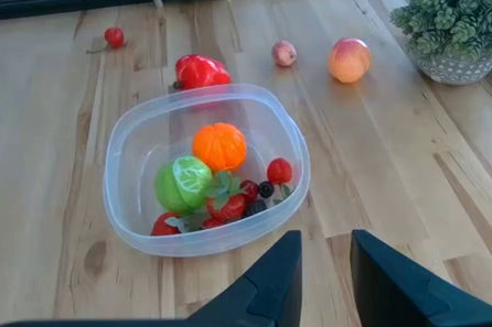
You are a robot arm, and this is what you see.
Q: Ignore everything else; how wide is the light green fruit at <183, 178> in centimeters?
A: roughly 4.4 cm
Q: From the camera's point of view, is the light green fruit at <183, 178> or the smaller pink fruit at <284, 50> farther away?
A: the smaller pink fruit
Q: Am I right that the peach-coloured fruit at <350, 55> is wider than 3 cm? (Y/N)
A: Y
Q: I'm trying to figure out if the peach-coloured fruit at <350, 55> or the small red tomato at <279, 173> is closer to the camera. Which?
A: the small red tomato
